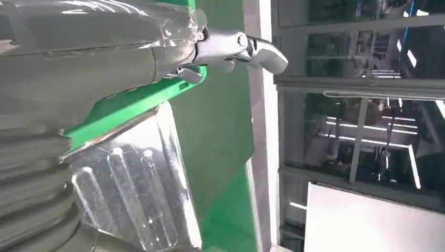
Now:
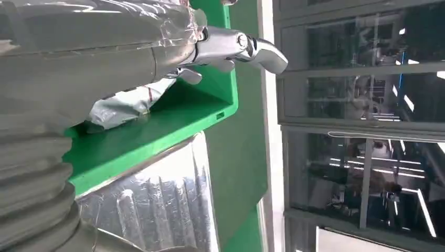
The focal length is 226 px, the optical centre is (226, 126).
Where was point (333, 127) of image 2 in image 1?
[329, 86]
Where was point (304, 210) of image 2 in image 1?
[298, 167]
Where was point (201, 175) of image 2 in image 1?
[169, 146]
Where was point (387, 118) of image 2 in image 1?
[387, 75]
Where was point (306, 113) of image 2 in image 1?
[304, 71]
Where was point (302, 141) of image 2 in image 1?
[298, 100]
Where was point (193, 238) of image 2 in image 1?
[166, 205]
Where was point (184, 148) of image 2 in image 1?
[149, 119]
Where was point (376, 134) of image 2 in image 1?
[373, 93]
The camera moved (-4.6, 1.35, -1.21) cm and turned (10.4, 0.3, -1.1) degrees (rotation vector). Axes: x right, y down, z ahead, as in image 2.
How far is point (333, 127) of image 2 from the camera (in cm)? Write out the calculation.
In image 1: (329, 86)
Lens distortion: small
With the camera's turn undone = (329, 86) rotated by (-10.4, -0.3, 1.1) degrees = (326, 129)
Parallax in x = 326 - 333 = -7 px, too small to triangulate
Depth by eye: about 172.2 cm
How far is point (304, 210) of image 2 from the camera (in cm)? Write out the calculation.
In image 1: (298, 167)
Lens distortion: small
With the camera's turn undone = (298, 167) rotated by (-10.4, -0.3, 1.1) degrees = (299, 213)
Parallax in x = 299 - 304 = -5 px, too small to triangulate
Depth by eye: about 201.5 cm
